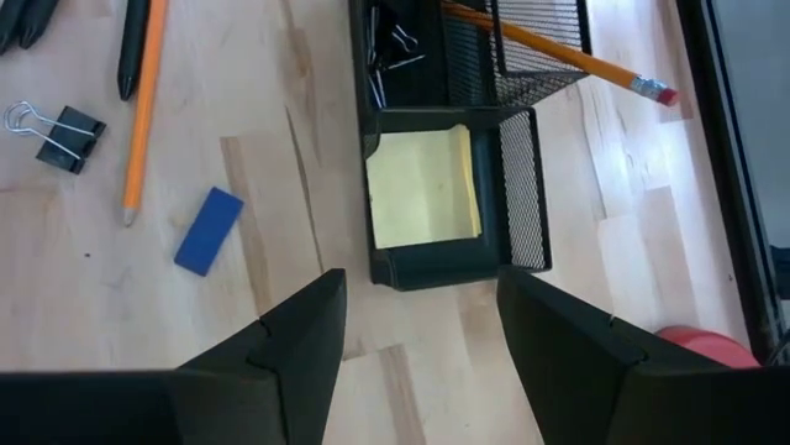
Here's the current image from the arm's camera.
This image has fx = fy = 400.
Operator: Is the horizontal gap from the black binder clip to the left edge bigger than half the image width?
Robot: no
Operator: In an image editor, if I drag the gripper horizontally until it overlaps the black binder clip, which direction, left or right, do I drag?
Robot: left
